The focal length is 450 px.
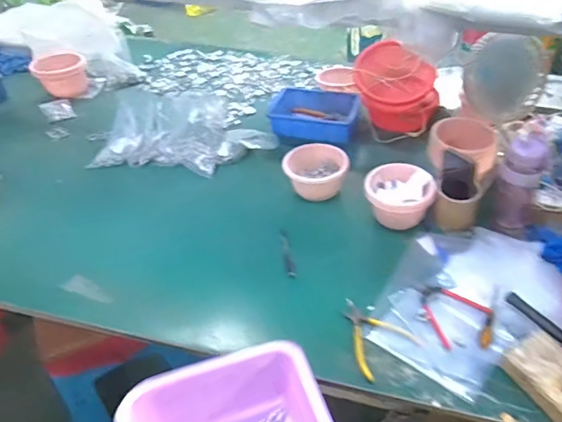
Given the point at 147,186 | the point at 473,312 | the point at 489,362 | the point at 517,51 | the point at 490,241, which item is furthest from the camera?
the point at 147,186

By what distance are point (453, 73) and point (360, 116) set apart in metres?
0.392

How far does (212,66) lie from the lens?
1724 mm

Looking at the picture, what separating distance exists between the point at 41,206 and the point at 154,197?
262 mm

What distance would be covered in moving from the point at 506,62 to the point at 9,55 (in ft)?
5.564

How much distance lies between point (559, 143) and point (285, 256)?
2.431 feet

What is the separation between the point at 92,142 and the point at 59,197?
213 millimetres

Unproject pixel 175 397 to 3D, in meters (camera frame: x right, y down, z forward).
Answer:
(-0.127, 0.239, 0.619)

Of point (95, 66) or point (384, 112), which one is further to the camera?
point (95, 66)

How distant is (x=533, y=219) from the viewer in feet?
3.057

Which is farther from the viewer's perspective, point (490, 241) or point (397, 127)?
point (397, 127)

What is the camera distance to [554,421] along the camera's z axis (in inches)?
24.97

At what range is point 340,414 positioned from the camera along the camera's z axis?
4.438 ft

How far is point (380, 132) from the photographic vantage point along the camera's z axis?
1.325m

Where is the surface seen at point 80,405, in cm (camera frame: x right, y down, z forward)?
(-47.4, 48.1, 123.5)

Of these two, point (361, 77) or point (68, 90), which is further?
point (68, 90)

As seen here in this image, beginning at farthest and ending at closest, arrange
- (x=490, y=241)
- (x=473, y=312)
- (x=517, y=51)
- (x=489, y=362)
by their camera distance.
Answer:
(x=517, y=51) → (x=490, y=241) → (x=473, y=312) → (x=489, y=362)

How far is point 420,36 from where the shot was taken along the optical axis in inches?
27.93

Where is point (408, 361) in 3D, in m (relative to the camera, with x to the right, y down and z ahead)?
(0.224, 0.261, 0.757)

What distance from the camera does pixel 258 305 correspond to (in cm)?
91.9

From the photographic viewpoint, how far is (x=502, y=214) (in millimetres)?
959

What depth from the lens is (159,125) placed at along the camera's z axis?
1.257 meters

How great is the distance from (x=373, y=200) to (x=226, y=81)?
2.912ft
